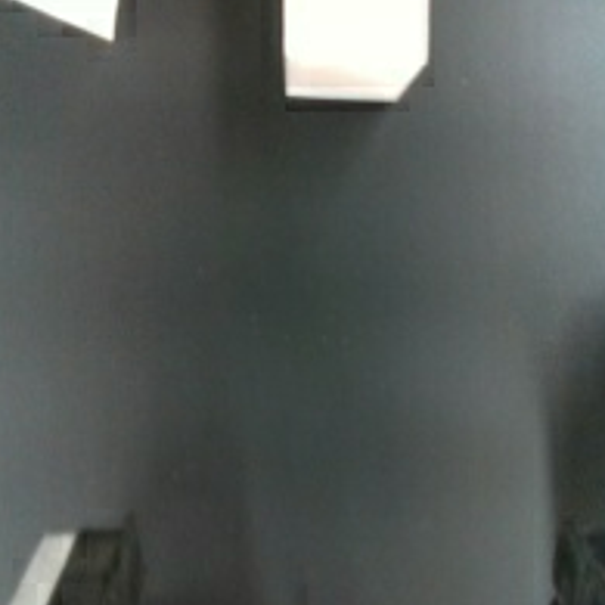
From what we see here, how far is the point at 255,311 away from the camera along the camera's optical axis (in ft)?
0.45

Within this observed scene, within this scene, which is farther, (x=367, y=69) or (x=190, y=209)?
(x=190, y=209)

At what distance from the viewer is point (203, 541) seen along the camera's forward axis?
0.453ft

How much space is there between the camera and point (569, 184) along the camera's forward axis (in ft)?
0.45

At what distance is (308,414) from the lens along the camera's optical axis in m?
0.14

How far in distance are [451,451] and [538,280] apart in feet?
0.12

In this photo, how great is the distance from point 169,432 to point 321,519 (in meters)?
0.04

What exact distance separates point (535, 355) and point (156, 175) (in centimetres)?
11.0

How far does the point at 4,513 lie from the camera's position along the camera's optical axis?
13.7 cm

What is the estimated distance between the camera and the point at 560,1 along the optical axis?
13.4 centimetres

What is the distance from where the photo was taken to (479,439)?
0.14 meters

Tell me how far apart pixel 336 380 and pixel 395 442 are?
0.064 feet

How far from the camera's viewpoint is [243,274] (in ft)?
0.45

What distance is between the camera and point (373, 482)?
139 millimetres

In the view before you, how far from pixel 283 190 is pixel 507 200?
6.3 cm

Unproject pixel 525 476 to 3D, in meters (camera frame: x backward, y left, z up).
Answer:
(-0.140, -0.064, -0.028)

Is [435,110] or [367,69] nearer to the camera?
[367,69]

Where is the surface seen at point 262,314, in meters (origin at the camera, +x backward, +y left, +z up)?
(-0.137, 0.011, -0.002)

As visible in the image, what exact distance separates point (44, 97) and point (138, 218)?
3.0cm

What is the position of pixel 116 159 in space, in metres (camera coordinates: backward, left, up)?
(-0.134, 0.050, 0.022)

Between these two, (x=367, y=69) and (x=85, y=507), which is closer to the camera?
(x=367, y=69)
